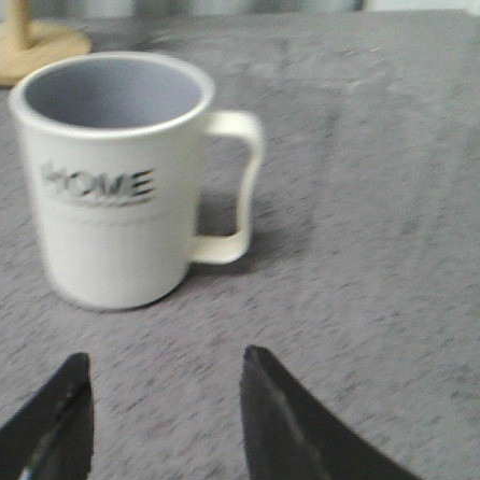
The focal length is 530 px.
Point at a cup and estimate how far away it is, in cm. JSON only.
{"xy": [135, 236], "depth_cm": 23.1}
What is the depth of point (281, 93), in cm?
45.9
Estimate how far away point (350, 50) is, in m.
0.541
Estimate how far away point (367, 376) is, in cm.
23.2
